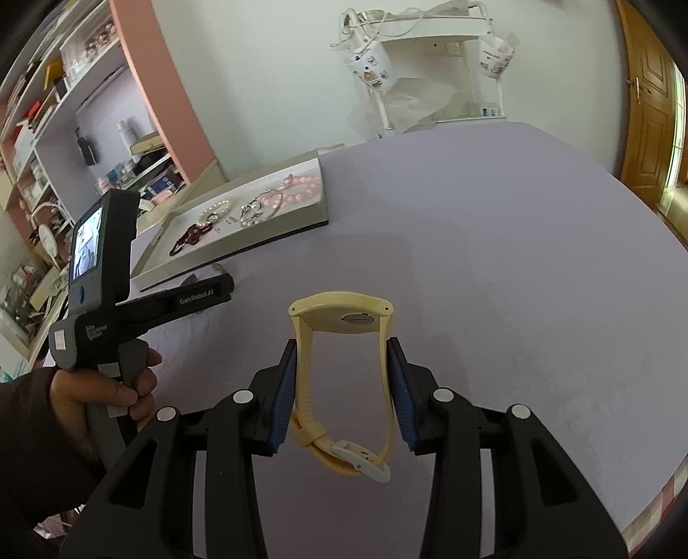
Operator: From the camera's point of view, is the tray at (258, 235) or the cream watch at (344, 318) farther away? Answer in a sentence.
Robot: Between the tray at (258, 235) and the cream watch at (344, 318), the one that lies farther from the camera is the tray.
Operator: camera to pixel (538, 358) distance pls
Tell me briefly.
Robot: Looking through the camera, pixel (538, 358) is about 0.128 m away.
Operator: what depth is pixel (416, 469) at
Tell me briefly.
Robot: Along the camera's viewing axis, pixel (416, 469) is 0.110 m out.
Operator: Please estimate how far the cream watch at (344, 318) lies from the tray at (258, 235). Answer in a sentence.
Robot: The actual distance between the cream watch at (344, 318) and the tray at (258, 235) is close to 0.193 m.
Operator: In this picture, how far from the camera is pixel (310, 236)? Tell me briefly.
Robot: The z-distance from the camera to pixel (310, 236) is 0.270 m.
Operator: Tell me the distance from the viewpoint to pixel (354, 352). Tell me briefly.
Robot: The camera is separated from pixel (354, 352) by 0.169 m.
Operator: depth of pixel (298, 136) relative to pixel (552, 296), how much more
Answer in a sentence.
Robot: Pixel (298, 136) sits deeper in the scene than pixel (552, 296), by 0.693 m.
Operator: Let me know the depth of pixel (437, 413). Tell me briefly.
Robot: The image puts pixel (437, 413) at a depth of 0.069 m.
